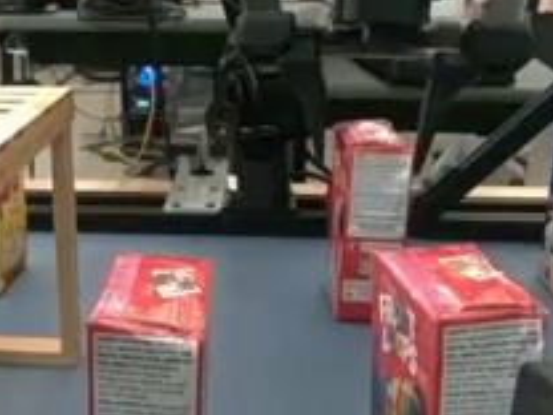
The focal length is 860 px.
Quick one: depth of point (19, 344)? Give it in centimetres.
About 51.7 centimetres.
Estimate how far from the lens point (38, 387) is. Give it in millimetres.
About 484 millimetres.
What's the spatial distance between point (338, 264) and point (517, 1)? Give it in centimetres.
About 20.7 centimetres.
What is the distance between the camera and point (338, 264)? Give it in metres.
About 0.612 metres.
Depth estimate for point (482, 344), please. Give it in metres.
About 0.318 metres.
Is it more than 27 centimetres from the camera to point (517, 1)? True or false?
True.
